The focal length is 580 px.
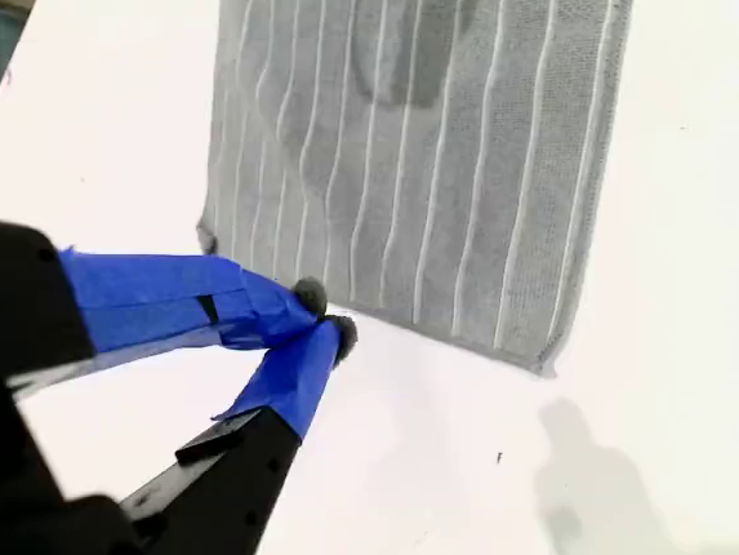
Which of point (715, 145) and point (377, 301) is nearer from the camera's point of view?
point (715, 145)

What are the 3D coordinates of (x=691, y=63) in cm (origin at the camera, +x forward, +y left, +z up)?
(20.7, -11.5, 7.6)

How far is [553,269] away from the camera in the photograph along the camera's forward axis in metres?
0.237

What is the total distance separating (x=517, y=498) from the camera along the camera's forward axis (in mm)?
250

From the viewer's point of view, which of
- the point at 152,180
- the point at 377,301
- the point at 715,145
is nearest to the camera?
the point at 715,145

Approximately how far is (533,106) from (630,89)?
0.120 feet

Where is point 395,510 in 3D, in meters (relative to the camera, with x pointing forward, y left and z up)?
(0.287, -0.013, -0.113)

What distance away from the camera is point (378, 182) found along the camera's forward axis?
0.285m

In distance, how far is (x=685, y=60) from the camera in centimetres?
20.8

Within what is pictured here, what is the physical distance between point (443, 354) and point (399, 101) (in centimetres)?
12.0

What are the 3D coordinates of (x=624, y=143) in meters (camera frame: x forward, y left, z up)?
(0.222, -0.097, 0.051)

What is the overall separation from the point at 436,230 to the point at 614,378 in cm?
9.7

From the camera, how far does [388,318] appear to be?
285 millimetres

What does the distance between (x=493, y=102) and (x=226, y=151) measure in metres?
0.179

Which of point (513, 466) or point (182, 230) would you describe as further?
point (182, 230)

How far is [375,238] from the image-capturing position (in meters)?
0.288

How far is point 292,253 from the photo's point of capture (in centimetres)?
32.8

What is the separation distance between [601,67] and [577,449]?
15.1cm

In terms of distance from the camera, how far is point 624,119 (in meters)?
0.222

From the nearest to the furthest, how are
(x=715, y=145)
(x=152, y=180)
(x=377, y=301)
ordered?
(x=715, y=145) < (x=377, y=301) < (x=152, y=180)

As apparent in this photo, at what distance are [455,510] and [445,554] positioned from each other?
0.073ft

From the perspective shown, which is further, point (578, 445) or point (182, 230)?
point (182, 230)

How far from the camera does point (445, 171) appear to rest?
0.858ft
